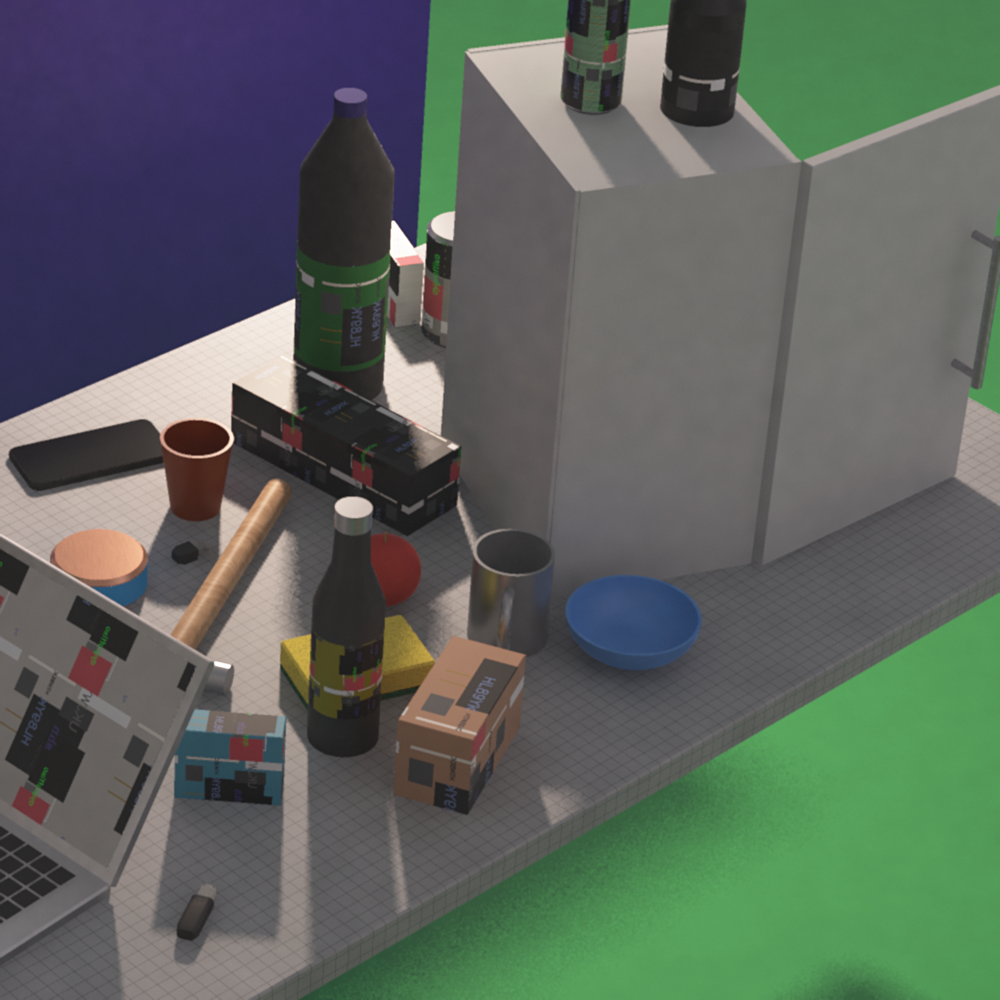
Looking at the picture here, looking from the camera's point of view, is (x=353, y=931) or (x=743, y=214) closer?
(x=353, y=931)

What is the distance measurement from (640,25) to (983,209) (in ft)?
9.377

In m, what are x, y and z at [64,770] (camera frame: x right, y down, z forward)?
(-0.345, 0.214, 2.814)

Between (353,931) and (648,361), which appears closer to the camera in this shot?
(353,931)

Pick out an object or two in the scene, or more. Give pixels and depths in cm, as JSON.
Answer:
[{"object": "box", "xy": [459, 725], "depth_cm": 286.6}, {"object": "cup", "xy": [196, 466], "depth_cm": 317.4}]

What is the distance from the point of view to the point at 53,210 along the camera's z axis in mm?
3609

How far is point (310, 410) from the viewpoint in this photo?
3.260m

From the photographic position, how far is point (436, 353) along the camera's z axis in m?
3.482

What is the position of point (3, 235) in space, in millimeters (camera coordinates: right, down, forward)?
(-499, -266, 3575)

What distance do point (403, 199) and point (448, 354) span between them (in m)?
0.741

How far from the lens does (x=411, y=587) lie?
310.5 cm

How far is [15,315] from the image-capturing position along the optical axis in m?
3.638

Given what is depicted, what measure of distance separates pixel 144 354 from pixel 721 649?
3.110ft

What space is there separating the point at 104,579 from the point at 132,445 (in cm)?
25.4

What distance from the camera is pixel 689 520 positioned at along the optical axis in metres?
3.162

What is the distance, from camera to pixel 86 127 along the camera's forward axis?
3.589 m

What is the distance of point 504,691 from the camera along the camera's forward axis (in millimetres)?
2912

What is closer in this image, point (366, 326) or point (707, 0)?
point (707, 0)
